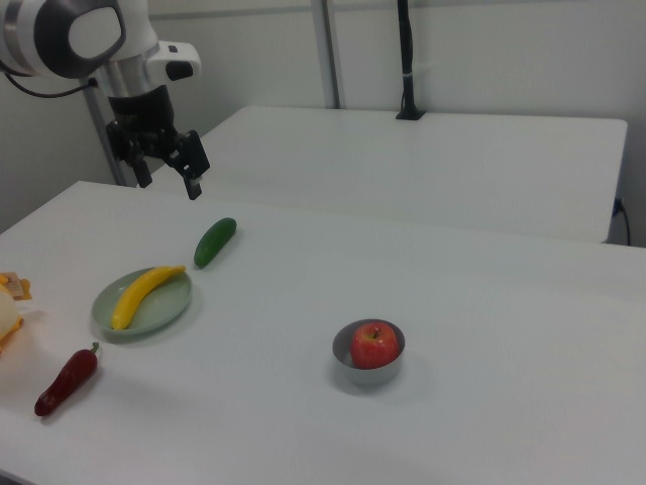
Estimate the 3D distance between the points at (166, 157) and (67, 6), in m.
0.243
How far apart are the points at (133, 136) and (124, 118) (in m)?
0.058
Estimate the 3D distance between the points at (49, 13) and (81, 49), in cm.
4.3
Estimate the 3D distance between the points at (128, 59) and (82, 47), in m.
0.088
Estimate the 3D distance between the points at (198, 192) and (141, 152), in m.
0.095
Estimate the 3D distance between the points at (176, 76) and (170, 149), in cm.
10.3
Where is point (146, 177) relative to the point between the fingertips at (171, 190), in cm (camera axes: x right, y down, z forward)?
-3.9, -2.1, 1.2
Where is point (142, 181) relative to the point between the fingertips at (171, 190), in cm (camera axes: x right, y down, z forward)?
-4.3, -1.4, 0.6
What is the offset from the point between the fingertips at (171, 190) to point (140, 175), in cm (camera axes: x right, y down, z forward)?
-4.4, -2.2, 0.0
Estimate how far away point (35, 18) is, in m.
0.617
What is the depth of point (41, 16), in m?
0.617
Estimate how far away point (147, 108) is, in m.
0.779
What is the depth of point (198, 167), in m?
0.834
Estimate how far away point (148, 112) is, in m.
0.782
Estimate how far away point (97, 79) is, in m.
0.757
